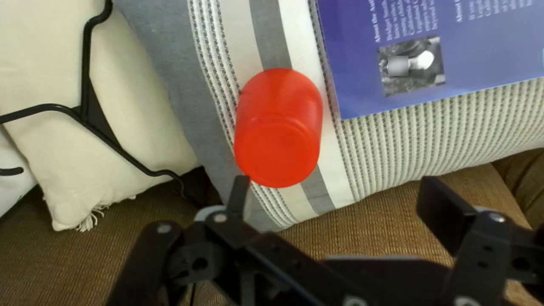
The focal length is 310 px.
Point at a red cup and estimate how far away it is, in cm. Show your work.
Location: (280, 104)
Opposite edges: (236, 124), (320, 132)
Apparent size = √((320 − 236)² + (132 − 124)²) = 84 px
Physical size ≈ 5.7 cm
Depth = focal length × physical size ÷ apparent size = 310 × 5.7 ÷ 84 = 21.0 cm
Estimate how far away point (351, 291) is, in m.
0.07
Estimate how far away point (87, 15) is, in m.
0.29
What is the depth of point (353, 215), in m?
0.40
